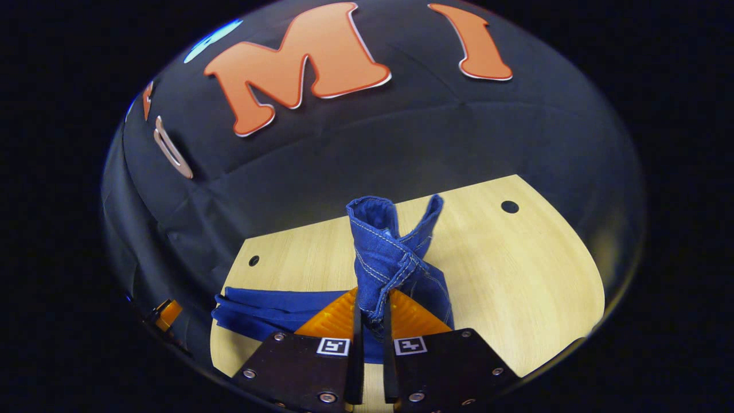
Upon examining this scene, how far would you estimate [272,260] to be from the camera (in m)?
0.503

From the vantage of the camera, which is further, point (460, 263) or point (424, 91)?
point (460, 263)

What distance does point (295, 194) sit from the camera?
467mm

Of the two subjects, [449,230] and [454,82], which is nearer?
[454,82]

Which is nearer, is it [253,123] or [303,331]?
[303,331]

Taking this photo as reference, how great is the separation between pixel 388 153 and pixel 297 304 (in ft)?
1.449

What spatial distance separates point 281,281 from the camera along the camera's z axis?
1.382 feet

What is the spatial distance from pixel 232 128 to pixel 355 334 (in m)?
0.451

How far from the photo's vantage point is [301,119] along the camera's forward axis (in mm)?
300

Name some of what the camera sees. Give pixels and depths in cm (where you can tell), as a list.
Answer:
- table (516, 275): 25.2 cm
- jeans (390, 257)

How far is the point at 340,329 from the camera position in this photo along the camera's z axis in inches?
3.15

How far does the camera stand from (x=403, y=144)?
1.224 ft

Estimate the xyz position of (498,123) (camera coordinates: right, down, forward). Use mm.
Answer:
(320, -247, 319)

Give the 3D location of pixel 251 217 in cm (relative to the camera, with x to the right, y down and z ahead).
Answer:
(-39.1, 2.1, 52.4)

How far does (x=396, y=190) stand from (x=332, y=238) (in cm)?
23.5

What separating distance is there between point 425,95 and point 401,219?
352mm

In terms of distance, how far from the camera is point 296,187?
1.460ft

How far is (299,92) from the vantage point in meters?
0.251
